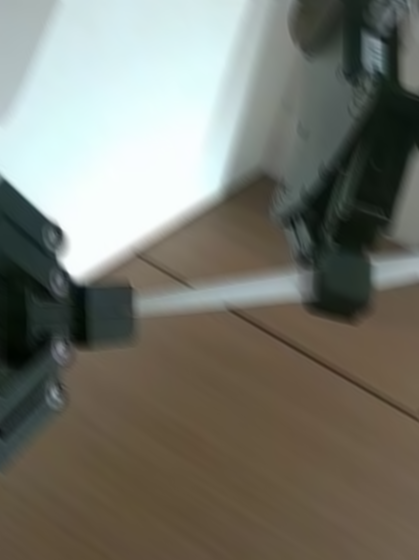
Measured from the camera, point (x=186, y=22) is 58.4 centimetres away.
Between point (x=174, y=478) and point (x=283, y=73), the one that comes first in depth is point (x=174, y=478).
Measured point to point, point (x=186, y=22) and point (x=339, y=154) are 42.3 centimetres apart.
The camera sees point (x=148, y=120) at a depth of 61.6 centimetres.
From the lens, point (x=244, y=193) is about 91.4 centimetres away.
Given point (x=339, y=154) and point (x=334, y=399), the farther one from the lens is point (x=334, y=399).
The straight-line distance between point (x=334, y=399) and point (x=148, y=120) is 34.2 centimetres.
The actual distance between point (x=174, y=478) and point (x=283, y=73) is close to 56.3 centimetres.
